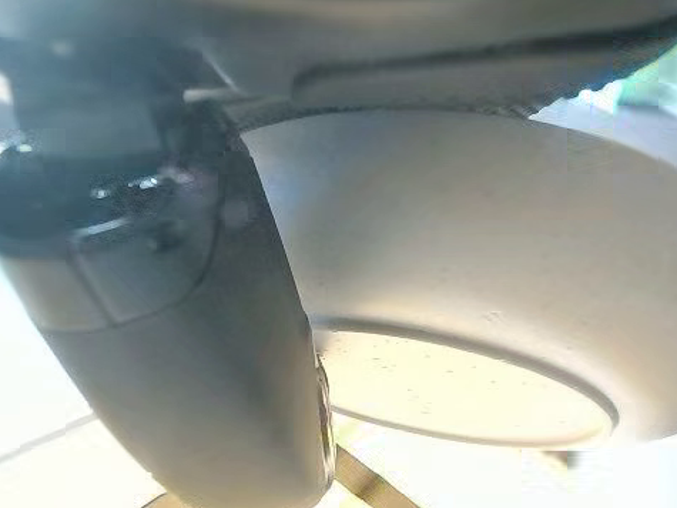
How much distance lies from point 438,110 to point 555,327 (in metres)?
0.051

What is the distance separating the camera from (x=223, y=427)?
0.251 feet

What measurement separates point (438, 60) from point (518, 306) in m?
0.051

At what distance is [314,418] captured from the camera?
93mm

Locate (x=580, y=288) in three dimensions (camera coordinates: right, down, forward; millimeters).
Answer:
(48, 7, 85)

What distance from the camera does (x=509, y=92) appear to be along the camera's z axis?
2.61 inches

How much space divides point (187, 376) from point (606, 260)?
0.078m

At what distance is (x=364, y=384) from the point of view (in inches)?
5.10

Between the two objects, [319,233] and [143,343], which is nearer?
[143,343]

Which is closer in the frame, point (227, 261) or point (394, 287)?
point (227, 261)

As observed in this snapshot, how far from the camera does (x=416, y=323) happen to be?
90 mm

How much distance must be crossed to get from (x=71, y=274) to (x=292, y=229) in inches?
1.61

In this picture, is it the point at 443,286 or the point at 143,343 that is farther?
the point at 443,286

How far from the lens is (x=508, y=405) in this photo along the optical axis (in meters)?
0.121

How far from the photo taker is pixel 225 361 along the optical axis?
69 mm

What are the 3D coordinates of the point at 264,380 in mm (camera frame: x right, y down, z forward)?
(-13, 23, 76)

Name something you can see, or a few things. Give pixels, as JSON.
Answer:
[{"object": "plate", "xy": [510, 288]}]

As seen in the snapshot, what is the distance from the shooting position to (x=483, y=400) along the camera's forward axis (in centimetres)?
12.3
